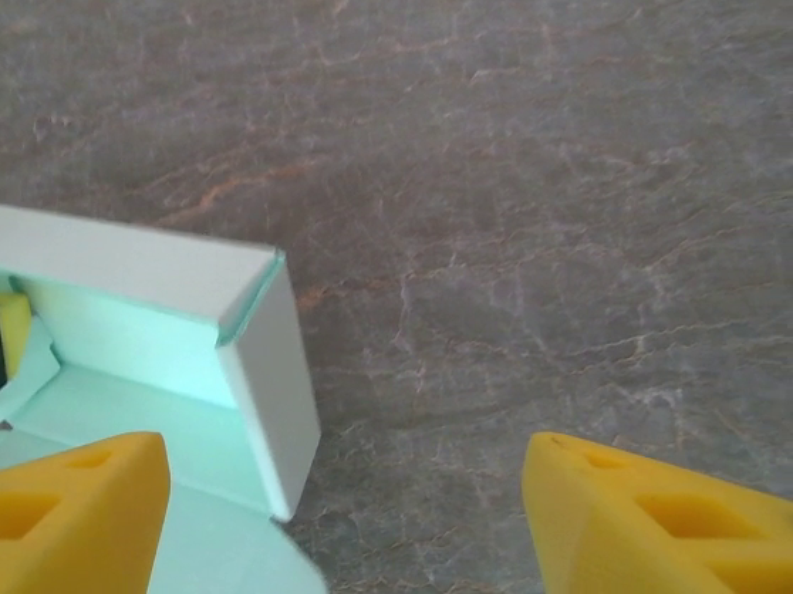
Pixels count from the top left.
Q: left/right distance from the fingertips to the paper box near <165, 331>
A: Left 0.077 meters
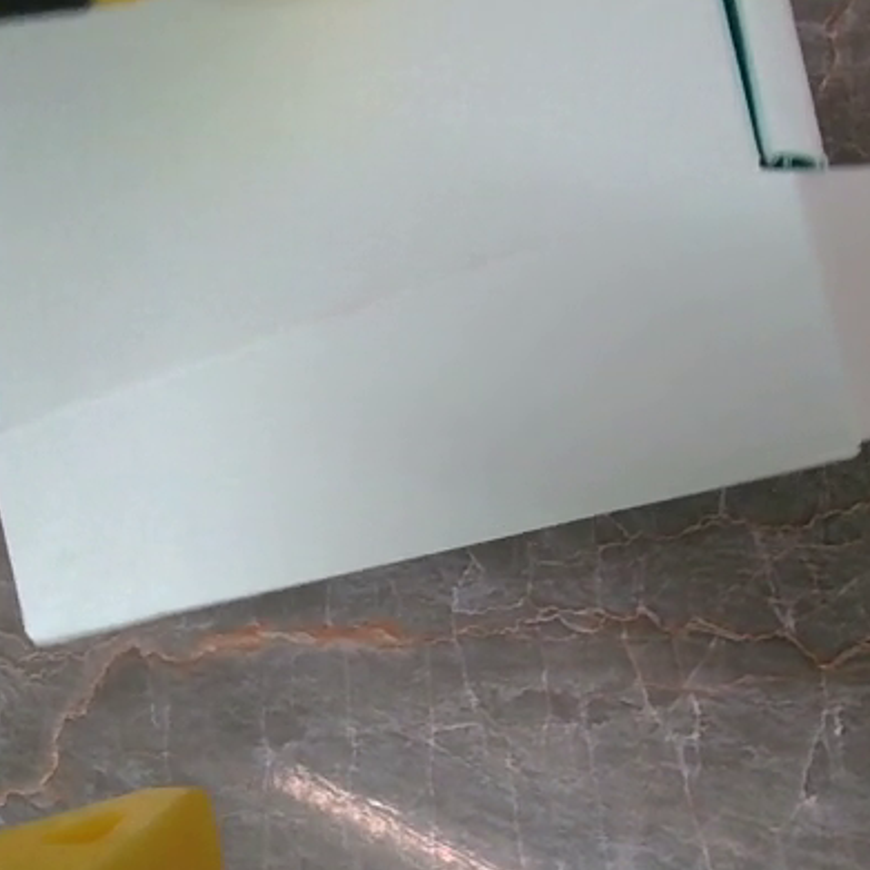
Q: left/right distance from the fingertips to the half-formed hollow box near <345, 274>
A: Left 0.032 meters
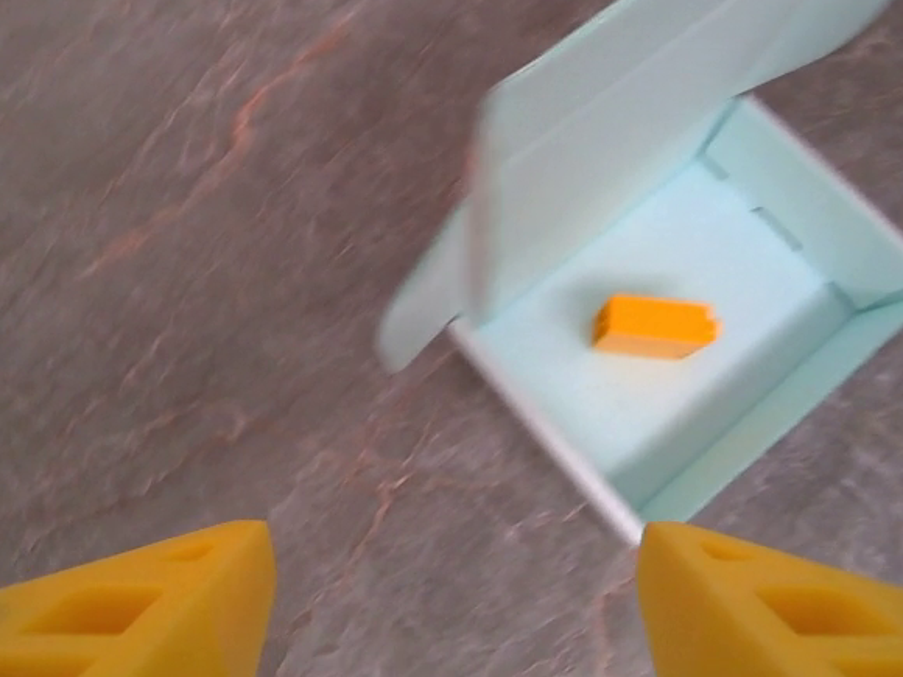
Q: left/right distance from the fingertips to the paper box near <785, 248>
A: Right 0.148 meters
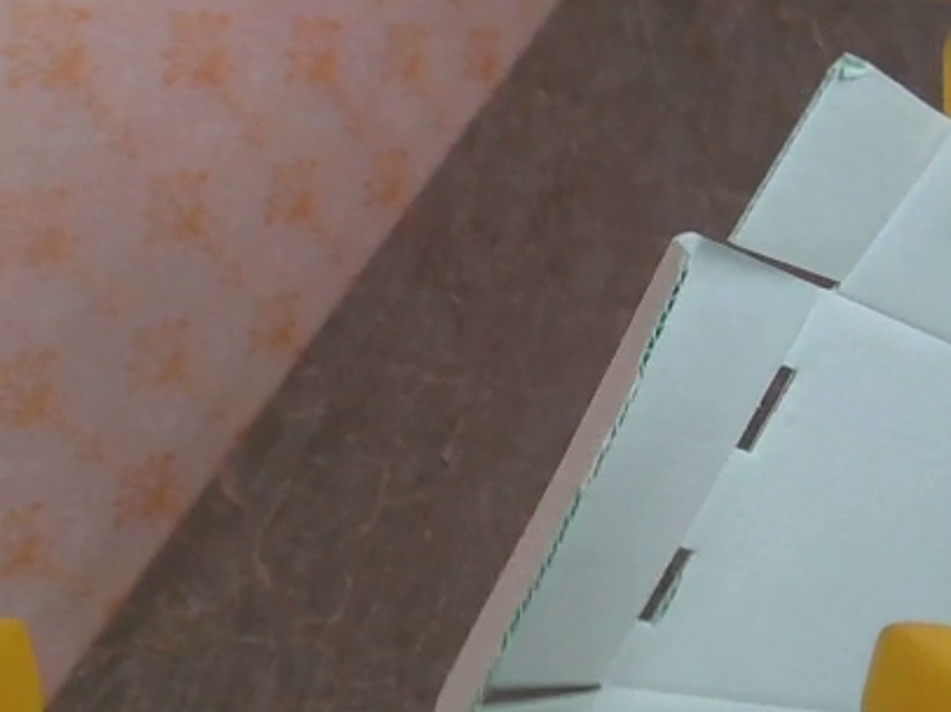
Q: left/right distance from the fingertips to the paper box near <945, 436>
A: Right 0.114 meters
